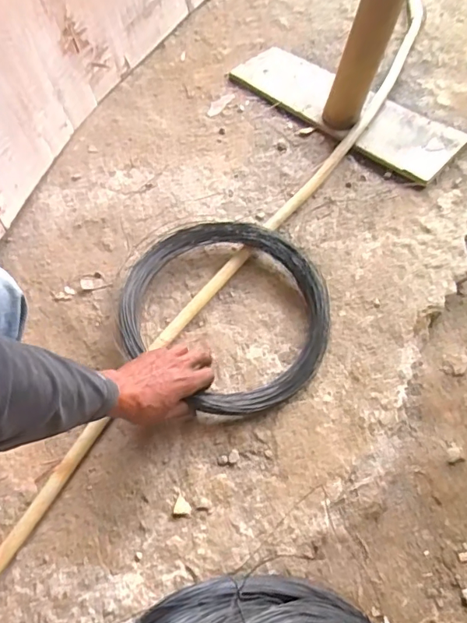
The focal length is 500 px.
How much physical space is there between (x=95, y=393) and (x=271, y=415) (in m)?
0.27

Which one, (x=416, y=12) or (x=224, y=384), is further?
(x=416, y=12)

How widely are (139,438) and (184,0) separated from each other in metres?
0.98

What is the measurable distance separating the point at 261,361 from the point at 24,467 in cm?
34.9

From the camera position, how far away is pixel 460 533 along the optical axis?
673 mm

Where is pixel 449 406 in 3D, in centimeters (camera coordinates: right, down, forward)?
(31.8, 13.9, 72.9)

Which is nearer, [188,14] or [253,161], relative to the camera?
[253,161]

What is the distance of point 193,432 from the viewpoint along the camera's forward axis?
2.198ft

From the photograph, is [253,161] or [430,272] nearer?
[430,272]

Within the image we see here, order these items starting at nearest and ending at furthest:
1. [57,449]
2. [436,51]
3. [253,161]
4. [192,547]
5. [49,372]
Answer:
1. [49,372]
2. [192,547]
3. [57,449]
4. [253,161]
5. [436,51]

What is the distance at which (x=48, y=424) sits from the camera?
44.2 centimetres

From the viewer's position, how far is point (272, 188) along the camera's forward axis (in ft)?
2.91

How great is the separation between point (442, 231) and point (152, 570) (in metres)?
0.67

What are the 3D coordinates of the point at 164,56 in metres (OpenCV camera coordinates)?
(-0.151, -0.558, 1.083)

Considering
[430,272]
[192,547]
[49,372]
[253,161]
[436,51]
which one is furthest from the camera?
[436,51]

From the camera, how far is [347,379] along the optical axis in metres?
0.70

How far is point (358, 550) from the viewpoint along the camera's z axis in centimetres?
62.0

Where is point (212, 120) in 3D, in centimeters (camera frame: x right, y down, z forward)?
(-4.2, -37.6, 97.4)

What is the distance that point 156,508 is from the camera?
2.053ft

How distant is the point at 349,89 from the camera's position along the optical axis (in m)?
0.88

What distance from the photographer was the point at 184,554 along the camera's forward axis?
59.6 centimetres

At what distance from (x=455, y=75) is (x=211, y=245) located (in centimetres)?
70.9

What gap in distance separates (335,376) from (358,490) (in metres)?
0.15
